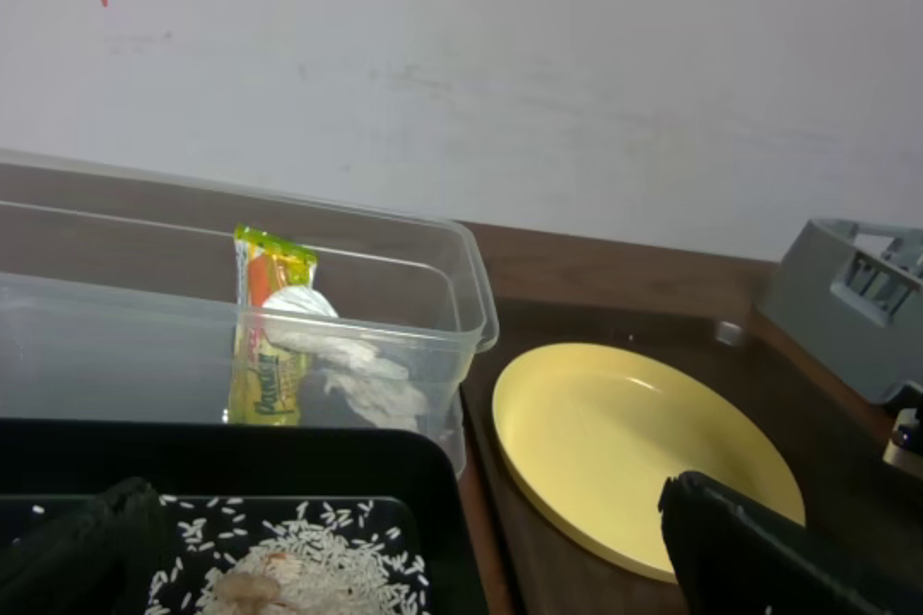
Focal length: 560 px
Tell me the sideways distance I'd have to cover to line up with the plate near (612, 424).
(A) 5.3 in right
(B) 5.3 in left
A
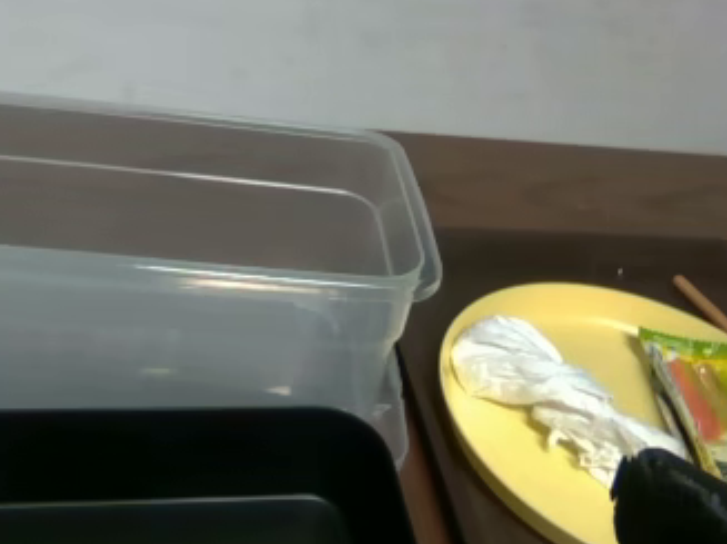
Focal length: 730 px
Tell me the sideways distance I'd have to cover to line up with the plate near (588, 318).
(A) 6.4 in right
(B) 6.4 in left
A
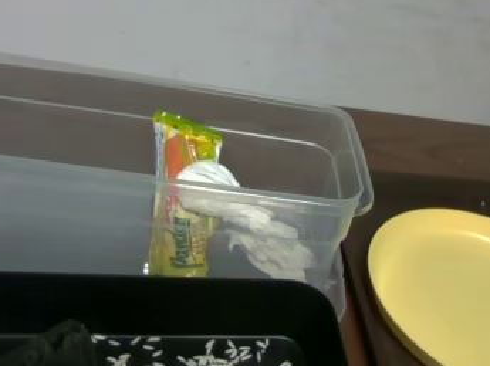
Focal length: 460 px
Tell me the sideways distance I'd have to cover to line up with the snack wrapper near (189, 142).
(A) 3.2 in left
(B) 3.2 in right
A
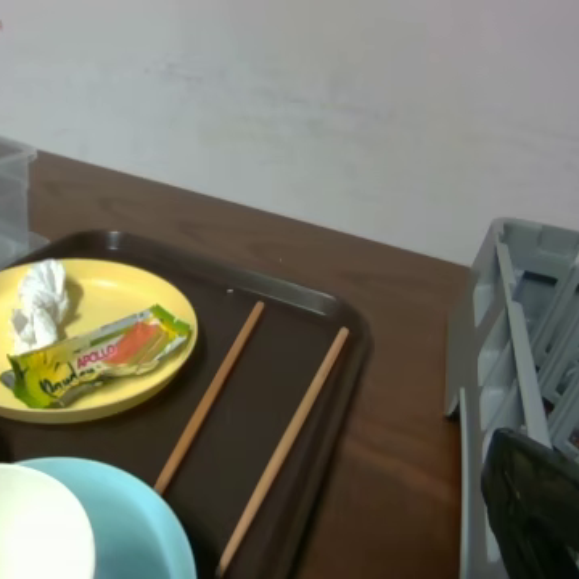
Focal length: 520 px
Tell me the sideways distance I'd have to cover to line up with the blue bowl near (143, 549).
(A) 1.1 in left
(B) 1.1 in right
A
